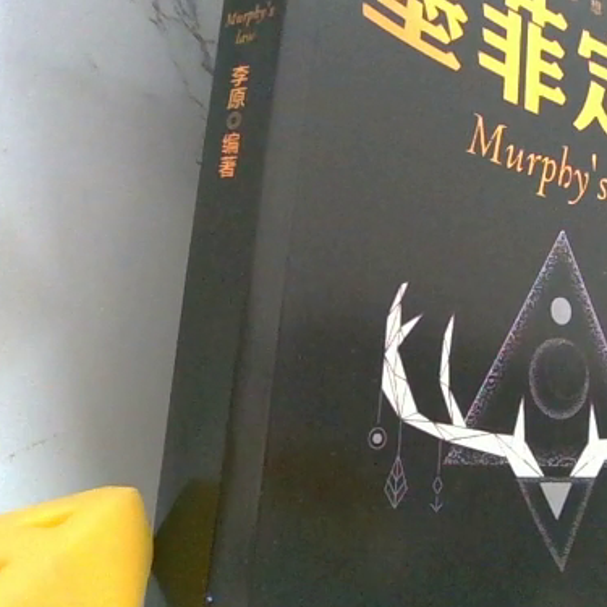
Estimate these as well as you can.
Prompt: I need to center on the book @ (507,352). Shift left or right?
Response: right

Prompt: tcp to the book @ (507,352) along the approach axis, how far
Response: 35 mm

